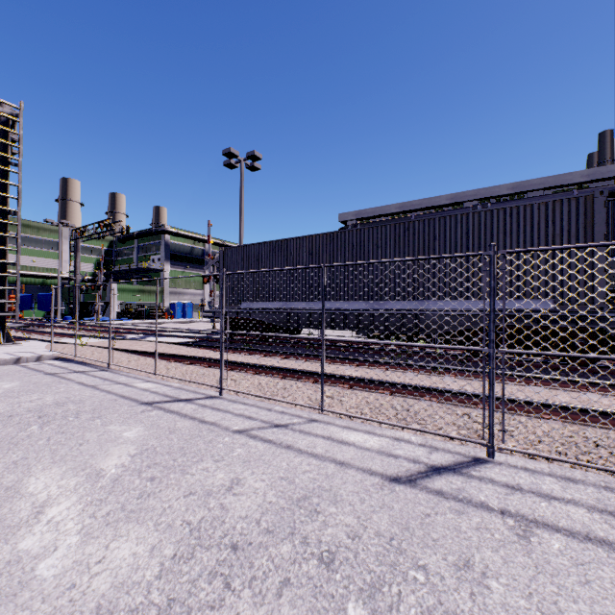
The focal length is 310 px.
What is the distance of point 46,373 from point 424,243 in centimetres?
1030

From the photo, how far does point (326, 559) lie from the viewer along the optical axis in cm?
194

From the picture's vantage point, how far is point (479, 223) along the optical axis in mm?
8117

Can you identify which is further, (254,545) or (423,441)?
(423,441)

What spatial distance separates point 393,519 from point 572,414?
3137 mm

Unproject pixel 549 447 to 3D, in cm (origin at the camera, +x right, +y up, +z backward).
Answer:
(261, -151, -333)

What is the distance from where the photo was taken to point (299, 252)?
36.9 ft

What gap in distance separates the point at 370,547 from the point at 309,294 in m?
9.15

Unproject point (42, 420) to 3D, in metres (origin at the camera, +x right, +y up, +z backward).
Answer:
(-3.72, -1.59, -4.32)

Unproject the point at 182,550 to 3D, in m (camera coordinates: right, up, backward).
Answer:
(-0.88, -1.69, -2.15)

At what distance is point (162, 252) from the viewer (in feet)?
162

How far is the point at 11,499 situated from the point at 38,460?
563 millimetres

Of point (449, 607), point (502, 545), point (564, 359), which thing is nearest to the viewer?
point (449, 607)

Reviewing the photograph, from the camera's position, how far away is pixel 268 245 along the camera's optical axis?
12.0 meters

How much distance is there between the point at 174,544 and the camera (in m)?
2.20

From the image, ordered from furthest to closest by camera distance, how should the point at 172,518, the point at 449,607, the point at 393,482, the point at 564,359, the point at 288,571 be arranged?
the point at 564,359 > the point at 393,482 > the point at 172,518 > the point at 288,571 > the point at 449,607

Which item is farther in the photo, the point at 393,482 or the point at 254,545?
the point at 393,482

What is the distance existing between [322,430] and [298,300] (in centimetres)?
747

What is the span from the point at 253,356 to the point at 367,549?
733 cm

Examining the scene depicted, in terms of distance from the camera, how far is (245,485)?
107 inches

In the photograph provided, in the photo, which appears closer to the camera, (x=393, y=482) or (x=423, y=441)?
(x=393, y=482)

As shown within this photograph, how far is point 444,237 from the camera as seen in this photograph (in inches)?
337

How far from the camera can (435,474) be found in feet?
9.63
